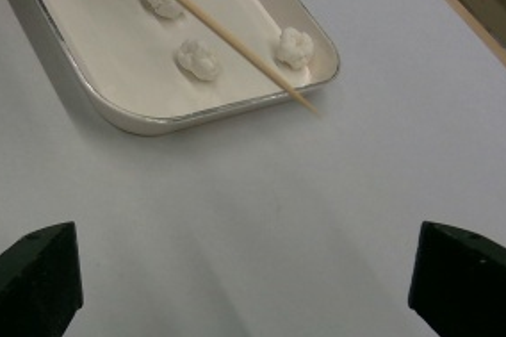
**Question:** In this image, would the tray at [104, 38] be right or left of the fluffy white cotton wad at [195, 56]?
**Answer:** left

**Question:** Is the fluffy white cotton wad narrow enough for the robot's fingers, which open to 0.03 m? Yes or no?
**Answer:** Yes.

